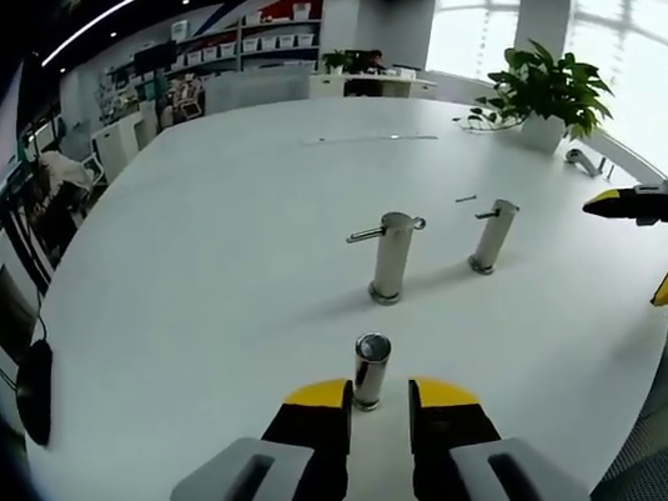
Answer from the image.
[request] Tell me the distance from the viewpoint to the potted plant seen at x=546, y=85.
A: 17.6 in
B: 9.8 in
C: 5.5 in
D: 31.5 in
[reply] A
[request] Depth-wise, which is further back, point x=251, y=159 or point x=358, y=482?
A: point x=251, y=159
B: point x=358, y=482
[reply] A
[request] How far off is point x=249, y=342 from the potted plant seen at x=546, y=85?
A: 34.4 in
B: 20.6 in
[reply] A
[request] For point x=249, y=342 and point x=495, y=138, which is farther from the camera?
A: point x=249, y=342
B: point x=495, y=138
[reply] B
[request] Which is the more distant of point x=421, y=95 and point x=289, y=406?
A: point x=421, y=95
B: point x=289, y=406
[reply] A
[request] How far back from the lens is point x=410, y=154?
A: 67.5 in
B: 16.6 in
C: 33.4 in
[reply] B
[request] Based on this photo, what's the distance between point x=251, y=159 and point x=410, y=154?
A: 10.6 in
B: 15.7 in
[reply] A
